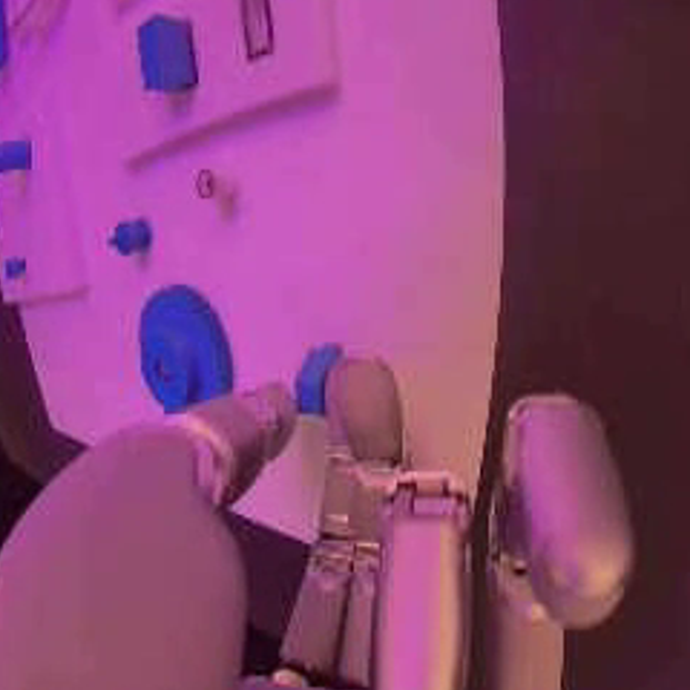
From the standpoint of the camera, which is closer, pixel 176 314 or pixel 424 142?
pixel 424 142

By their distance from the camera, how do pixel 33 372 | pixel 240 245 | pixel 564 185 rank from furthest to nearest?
pixel 33 372 > pixel 240 245 > pixel 564 185

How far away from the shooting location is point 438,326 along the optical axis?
0.141m

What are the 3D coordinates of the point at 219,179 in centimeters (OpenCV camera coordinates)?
(-5.1, -5.9, 16.0)

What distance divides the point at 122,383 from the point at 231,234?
0.130 meters

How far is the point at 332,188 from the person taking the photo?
0.144 meters

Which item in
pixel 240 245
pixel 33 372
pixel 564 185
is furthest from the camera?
pixel 33 372

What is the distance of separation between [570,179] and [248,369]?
14.4cm

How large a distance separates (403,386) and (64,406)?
0.967 ft

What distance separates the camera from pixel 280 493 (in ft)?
0.631

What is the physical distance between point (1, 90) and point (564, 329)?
0.374 meters

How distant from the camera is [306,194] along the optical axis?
0.148m

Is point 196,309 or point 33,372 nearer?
point 196,309

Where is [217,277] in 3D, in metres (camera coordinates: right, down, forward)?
(-0.058, -0.026, 0.176)

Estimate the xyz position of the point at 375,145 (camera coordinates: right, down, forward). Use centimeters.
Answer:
(1.2, -5.6, 13.4)

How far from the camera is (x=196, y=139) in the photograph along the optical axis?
16.0cm

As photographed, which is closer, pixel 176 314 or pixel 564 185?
pixel 564 185

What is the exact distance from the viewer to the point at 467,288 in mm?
134

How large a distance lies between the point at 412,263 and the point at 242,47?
9.0 cm

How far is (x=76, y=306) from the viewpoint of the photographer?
232 mm

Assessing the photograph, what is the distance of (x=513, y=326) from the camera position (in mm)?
131

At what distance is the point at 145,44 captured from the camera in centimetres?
12.5

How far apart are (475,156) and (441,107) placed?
0.054 ft
